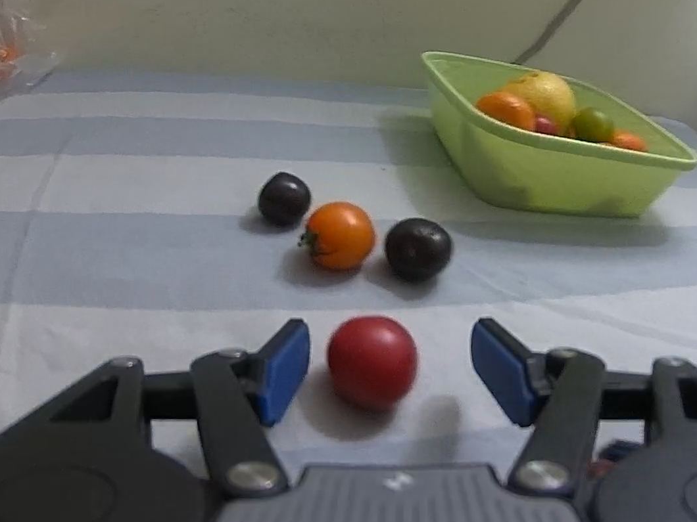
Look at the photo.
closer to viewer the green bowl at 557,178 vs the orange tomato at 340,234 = orange tomato
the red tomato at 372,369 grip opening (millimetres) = 28
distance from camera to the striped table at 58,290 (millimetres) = 159
